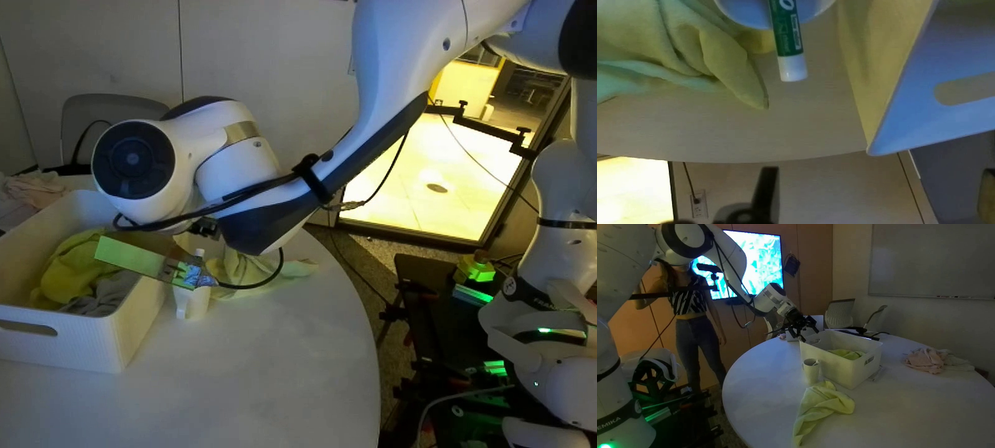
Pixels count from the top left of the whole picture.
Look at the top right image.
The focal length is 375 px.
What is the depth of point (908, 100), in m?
0.397
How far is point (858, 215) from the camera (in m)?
1.675
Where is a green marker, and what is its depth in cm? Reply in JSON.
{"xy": [787, 14], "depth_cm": 22.6}
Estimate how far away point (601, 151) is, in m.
0.566
